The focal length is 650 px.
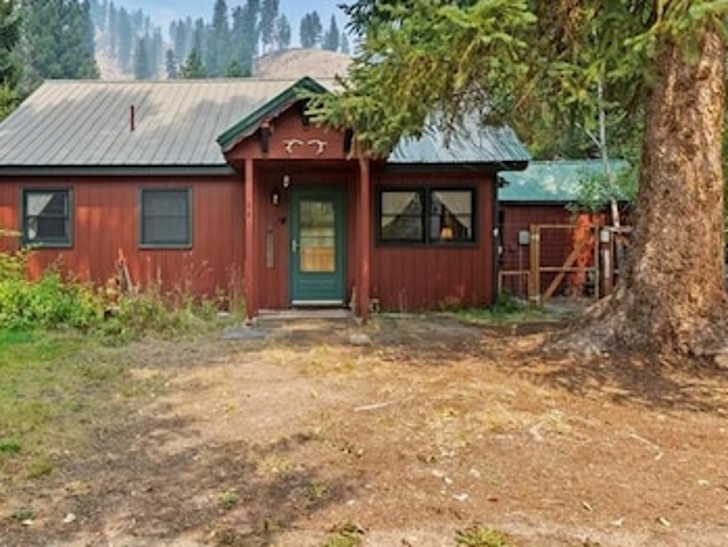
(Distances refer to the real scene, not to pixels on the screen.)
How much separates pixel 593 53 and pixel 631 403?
2832mm

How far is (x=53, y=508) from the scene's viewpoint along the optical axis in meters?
3.26

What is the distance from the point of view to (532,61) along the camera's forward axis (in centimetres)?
584

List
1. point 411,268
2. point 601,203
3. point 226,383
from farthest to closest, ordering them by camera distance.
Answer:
point 601,203 > point 411,268 > point 226,383

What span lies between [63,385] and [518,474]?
13.2 ft

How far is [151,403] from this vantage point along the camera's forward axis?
523cm

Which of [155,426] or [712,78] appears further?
[712,78]

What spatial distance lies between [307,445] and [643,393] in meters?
2.89

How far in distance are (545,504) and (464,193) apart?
816cm

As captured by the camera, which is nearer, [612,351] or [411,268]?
[612,351]

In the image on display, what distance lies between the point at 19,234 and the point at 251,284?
14.5 ft

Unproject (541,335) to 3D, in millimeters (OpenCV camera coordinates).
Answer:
(2076, 731, 8240)

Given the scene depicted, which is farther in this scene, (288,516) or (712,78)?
(712,78)

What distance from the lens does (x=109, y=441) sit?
14.1 ft

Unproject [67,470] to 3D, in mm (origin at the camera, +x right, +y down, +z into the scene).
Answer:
(-1799, 1195, 3772)

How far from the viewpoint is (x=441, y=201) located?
1125 centimetres

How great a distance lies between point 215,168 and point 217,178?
25 cm

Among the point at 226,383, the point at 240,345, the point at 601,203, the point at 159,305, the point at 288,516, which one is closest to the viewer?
the point at 288,516

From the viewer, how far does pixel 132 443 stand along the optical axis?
14.1ft

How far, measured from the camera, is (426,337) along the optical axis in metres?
8.42

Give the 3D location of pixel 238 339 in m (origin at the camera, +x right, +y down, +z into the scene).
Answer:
(-1.63, 0.84, 8.24)

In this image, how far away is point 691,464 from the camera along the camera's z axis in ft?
13.7

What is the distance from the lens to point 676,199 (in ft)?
21.3
